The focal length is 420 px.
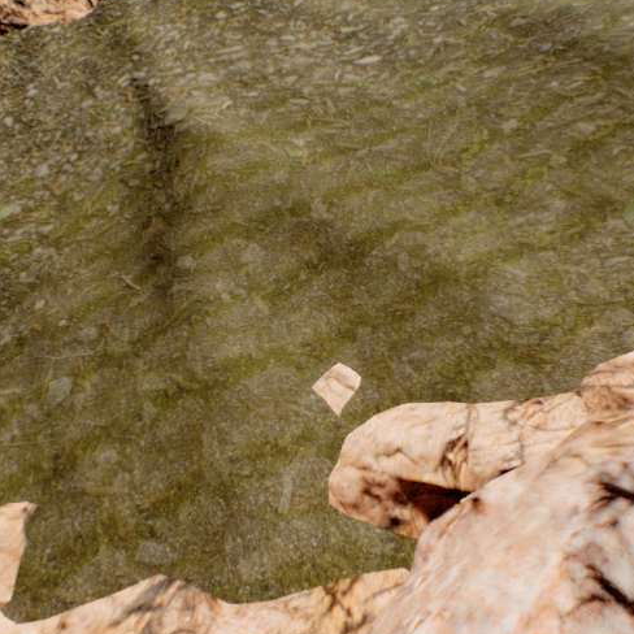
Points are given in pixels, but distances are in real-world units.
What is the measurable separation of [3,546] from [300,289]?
11.9 meters

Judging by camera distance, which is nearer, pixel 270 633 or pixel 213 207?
pixel 270 633

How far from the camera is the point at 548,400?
10.2m

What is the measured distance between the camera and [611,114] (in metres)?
16.1

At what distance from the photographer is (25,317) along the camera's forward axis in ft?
61.8

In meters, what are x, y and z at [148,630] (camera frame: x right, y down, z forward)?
(-3.84, 7.20, 9.31)

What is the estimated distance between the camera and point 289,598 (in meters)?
9.23

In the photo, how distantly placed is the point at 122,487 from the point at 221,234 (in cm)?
1009

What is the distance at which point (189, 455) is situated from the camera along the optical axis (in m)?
12.1

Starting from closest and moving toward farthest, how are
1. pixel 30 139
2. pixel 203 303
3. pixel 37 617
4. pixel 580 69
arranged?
pixel 37 617, pixel 203 303, pixel 580 69, pixel 30 139

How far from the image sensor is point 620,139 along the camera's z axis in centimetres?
1515

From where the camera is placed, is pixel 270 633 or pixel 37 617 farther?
pixel 37 617

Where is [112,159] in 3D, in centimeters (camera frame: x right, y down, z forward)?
(-1158, -888, 2453)

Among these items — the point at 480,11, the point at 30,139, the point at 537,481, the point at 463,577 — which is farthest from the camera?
the point at 30,139

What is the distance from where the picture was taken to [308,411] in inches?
480

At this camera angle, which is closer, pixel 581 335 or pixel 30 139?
pixel 581 335

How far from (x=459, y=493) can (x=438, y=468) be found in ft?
2.43

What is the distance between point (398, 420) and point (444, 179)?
1066cm

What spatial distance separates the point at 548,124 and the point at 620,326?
10.3 metres

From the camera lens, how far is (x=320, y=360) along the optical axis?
13324mm

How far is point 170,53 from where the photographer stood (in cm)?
2977

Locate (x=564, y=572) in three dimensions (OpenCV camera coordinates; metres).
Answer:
(3.38, 3.50, 5.39)

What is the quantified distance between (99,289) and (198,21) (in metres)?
25.0
